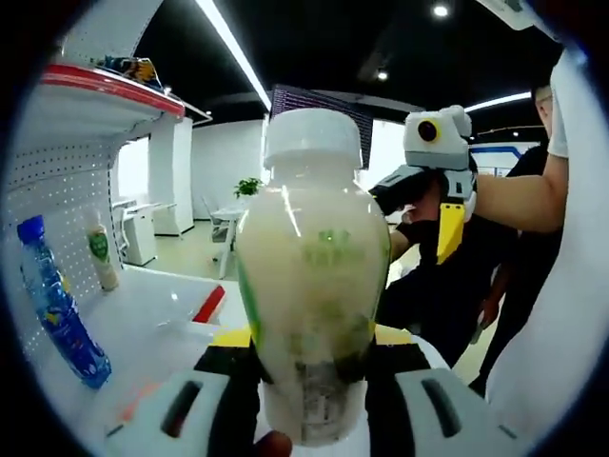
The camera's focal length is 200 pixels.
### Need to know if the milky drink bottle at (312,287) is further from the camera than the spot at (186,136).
no

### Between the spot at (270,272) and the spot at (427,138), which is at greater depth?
spot at (427,138)

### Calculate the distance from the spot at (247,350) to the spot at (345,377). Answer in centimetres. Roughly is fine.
4

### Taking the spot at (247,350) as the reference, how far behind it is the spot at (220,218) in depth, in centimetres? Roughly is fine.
197

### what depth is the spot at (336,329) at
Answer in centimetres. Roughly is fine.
6

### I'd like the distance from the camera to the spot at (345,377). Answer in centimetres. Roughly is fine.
7

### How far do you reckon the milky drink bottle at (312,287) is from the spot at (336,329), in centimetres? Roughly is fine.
2

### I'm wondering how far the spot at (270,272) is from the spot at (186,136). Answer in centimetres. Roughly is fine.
477

